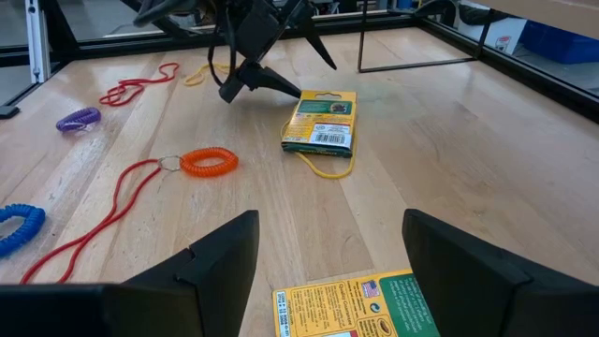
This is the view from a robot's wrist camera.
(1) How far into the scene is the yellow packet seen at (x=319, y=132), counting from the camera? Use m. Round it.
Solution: 0.32
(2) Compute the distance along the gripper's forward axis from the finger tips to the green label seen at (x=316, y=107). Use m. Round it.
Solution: 0.27
